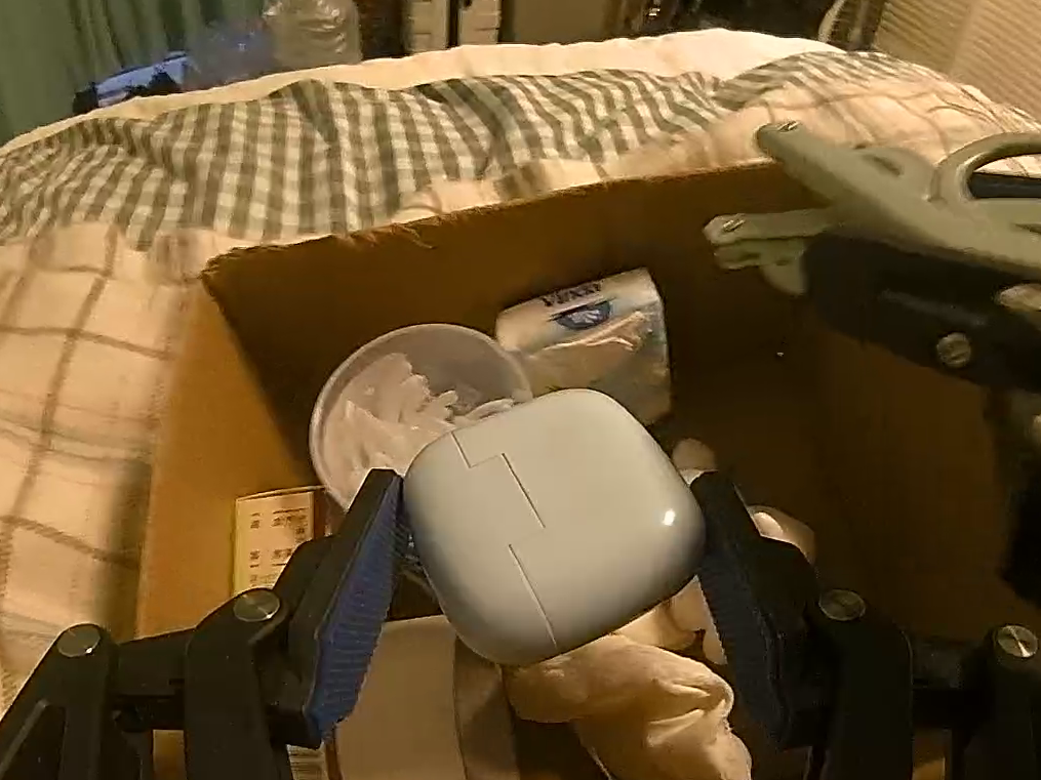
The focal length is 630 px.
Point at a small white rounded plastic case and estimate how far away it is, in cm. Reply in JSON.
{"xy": [556, 522], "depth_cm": 9.8}
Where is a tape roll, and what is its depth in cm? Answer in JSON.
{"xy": [425, 749], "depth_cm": 11.8}
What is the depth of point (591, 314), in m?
0.193
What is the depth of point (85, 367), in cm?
21.0
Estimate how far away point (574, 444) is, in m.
0.108
